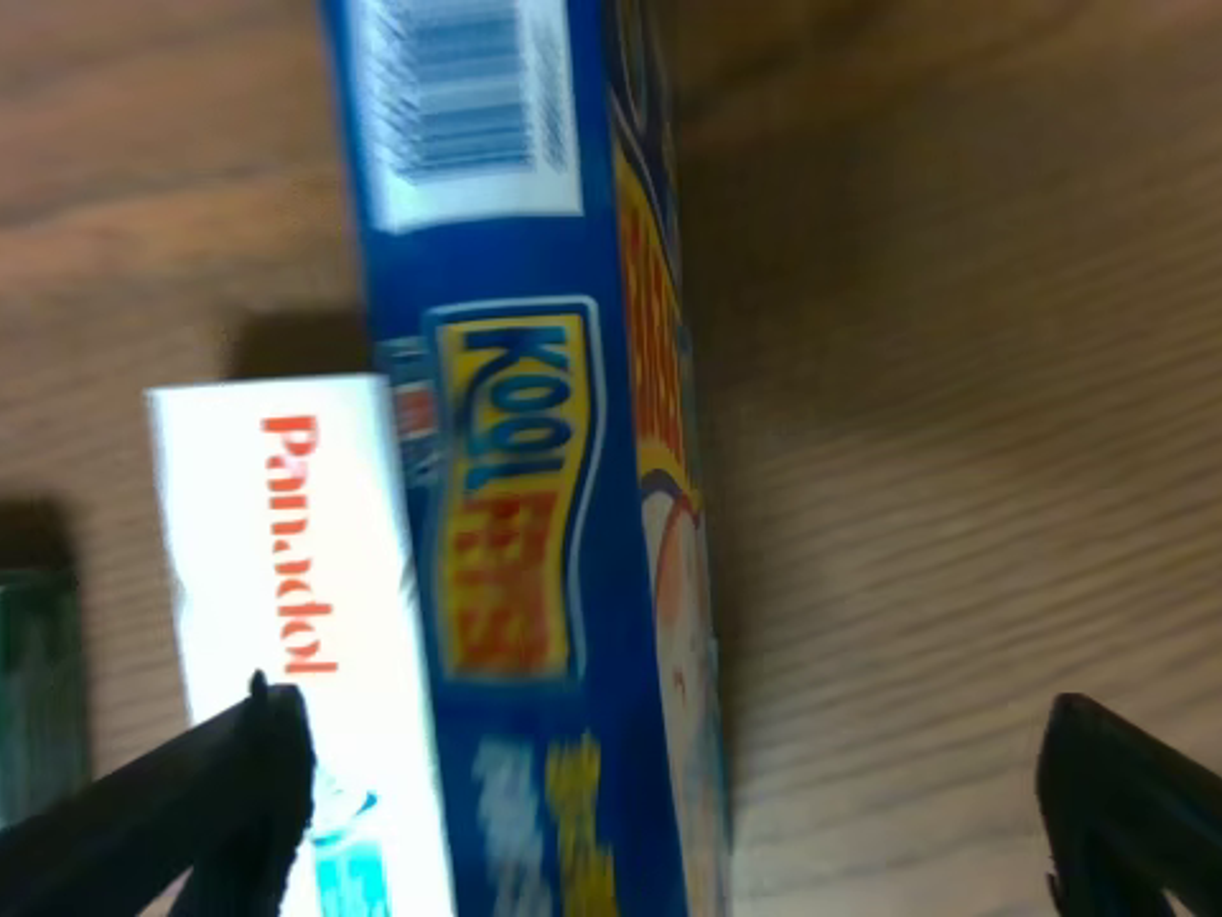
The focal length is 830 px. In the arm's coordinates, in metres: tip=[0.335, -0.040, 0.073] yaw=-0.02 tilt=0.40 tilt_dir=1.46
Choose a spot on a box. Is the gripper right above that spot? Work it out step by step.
Box: at (505, 100)
Where the gripper would land: (673, 758)
Offset right in the image ≈ -0.015 m
Offset up in the image ≈ 0.067 m
Image right, in the arm's axes = (cos(yaw), sin(yaw)) = (cos(-0.02), sin(-0.02)) = (1.000, -0.020)
Image up, in the arm's axes = (-sin(yaw), cos(yaw)) = (0.020, 1.000)
Move = offset right × image right + offset up × image up = -0.015 × (1.000, -0.020) + 0.067 × (0.020, 1.000) = (-0.014, 0.067) m
Target = tip + move = (0.335, -0.040) + (-0.014, 0.067) = (0.321, 0.027) m
Length of the move = √((-0.014)² + 0.067²) = 0.068 m
Lined up (within 0.02 m)? 0.068 ≥ 0.02, so no
